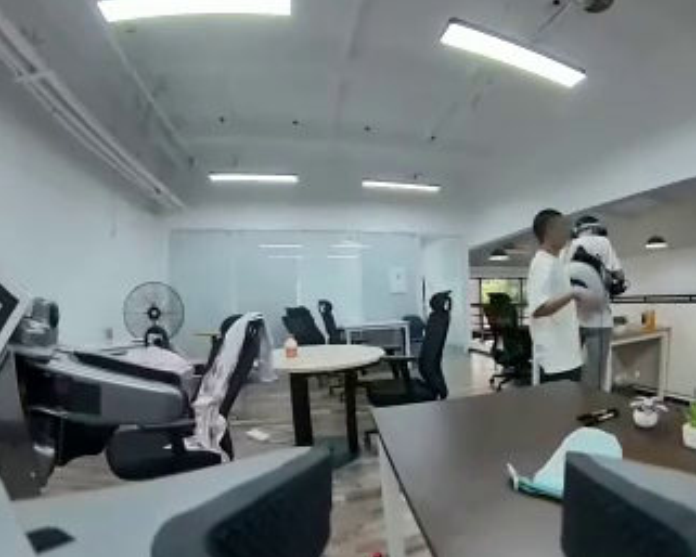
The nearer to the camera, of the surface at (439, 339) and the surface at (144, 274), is the surface at (439, 339).
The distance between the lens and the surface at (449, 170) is 5.71 meters.
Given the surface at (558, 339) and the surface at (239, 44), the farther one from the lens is the surface at (239, 44).
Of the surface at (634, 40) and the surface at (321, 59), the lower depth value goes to the surface at (634, 40).
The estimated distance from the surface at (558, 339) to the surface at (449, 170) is 4.95 meters.
